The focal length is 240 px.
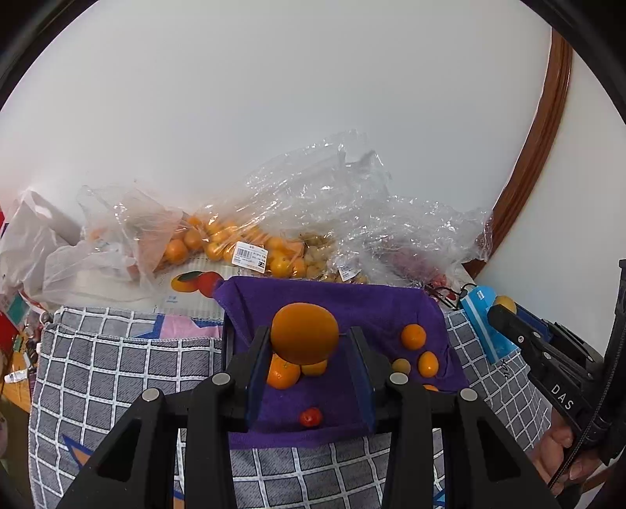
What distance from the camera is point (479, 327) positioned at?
37.8 centimetres

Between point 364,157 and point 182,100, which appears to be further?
point 364,157

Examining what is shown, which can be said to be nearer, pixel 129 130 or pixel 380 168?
pixel 129 130

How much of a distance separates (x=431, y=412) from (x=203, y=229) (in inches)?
15.42

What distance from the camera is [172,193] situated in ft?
1.181

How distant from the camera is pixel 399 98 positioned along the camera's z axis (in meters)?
0.310

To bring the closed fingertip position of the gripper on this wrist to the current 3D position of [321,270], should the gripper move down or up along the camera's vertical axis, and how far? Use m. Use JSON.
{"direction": "up", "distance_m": 0.037}

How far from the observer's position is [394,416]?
0.202 ft

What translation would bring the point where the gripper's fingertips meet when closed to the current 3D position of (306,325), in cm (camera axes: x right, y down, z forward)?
(-0.1, -1.1, -2.5)

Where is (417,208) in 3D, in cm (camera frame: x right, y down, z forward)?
(15.5, -9.0, 31.0)

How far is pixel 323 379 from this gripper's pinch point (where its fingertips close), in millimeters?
172

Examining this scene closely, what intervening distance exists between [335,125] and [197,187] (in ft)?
0.832

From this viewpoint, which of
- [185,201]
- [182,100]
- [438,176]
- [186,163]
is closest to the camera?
[182,100]

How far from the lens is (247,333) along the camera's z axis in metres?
0.277

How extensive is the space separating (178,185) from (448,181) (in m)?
0.546

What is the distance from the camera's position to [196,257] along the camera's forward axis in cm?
36.9

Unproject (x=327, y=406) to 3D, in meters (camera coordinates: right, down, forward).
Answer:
(0.022, 0.156, 0.249)

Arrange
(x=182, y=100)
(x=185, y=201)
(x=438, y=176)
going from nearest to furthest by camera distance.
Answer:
1. (x=182, y=100)
2. (x=185, y=201)
3. (x=438, y=176)

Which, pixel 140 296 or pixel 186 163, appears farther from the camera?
pixel 186 163

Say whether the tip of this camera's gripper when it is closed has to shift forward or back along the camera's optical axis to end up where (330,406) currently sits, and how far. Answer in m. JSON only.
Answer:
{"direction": "forward", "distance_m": 0.119}

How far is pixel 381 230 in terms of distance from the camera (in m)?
0.358

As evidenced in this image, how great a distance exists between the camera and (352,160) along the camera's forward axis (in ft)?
1.273

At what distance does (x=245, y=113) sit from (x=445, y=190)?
0.440 metres

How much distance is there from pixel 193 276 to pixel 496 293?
76.5cm

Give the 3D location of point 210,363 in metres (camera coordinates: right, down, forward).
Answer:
(-0.113, 0.106, 0.249)

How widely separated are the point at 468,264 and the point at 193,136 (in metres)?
0.780

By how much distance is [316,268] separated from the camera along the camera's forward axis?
38.6 centimetres
